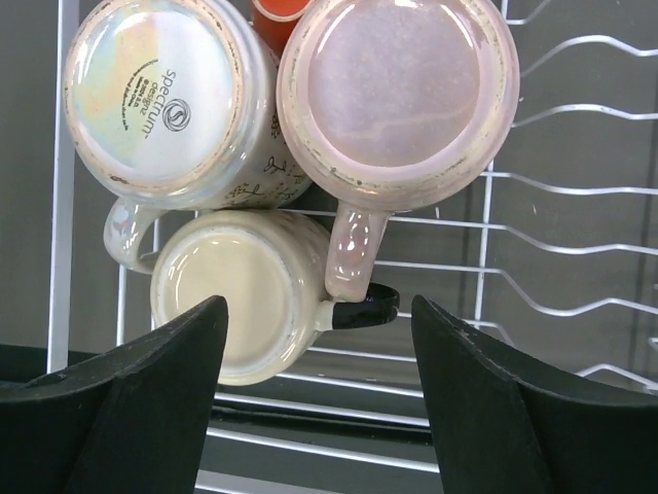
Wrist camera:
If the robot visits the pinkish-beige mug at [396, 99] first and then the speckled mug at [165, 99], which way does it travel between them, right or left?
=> left
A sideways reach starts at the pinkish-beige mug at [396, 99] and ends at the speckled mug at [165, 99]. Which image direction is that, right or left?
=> left
